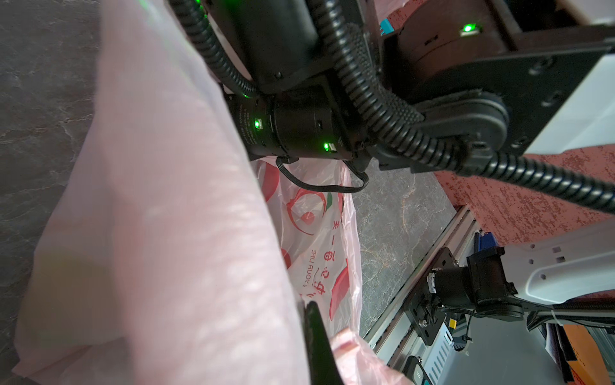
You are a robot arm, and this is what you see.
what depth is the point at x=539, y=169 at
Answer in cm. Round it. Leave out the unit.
7
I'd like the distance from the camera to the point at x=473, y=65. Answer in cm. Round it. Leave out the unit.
8
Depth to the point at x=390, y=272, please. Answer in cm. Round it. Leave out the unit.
38
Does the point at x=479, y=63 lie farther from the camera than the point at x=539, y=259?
No
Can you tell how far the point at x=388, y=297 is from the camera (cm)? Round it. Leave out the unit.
36
